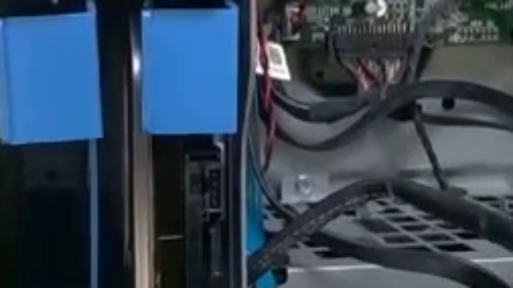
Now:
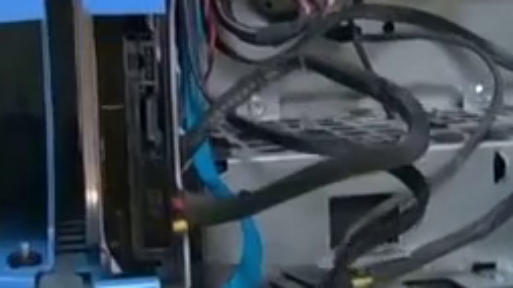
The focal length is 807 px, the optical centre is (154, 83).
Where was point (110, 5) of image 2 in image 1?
[174, 125]
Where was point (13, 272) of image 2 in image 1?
out of view
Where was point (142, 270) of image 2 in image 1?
out of view
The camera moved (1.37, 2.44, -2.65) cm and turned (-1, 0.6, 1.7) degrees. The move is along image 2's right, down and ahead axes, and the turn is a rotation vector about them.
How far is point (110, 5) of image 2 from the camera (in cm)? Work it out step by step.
Match in image 1: (174, 125)
Lens distortion: small
With the camera's turn undone = (174, 125) rotated by (1, -0.6, -1.7) degrees = (167, 110)
Shift in y = 110 − 5 = 105 px
Pixels from centre = 110 − 83 = 27 px
Depth = (focal length × move down − pixels from centre × move ahead) / shift = (807 × 2.44 − 27 × (-2.65)) / 105 = (1969.08 − (-71.55)) / 105 = 2040.63 / 105 = 19.4 cm
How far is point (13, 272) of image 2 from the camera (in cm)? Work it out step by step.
Match in image 1: out of view, so can't triangulate
Estimated depth ≈ 21.7 cm
